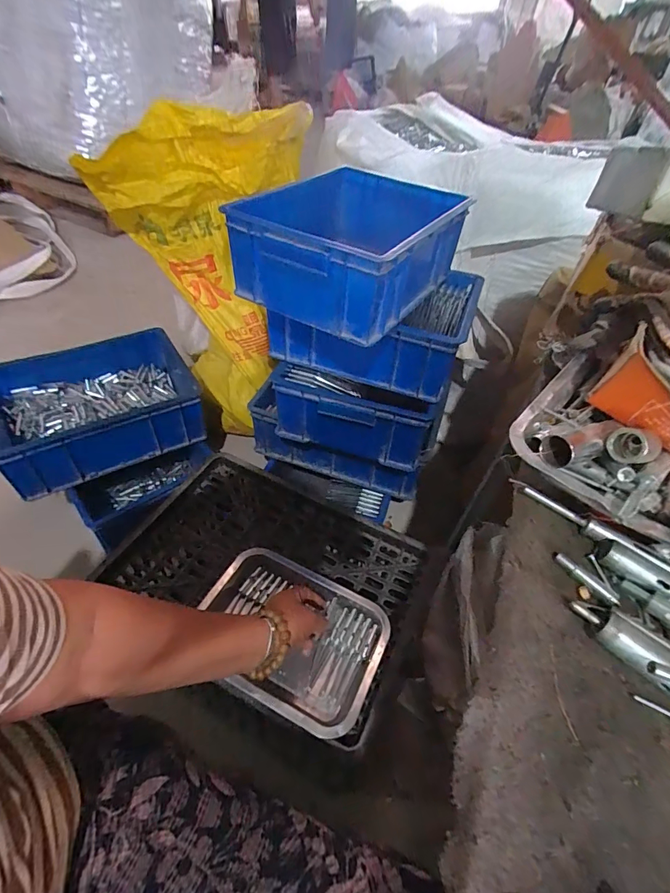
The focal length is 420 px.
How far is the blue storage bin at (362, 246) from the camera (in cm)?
65.9
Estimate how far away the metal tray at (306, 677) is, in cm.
60.6
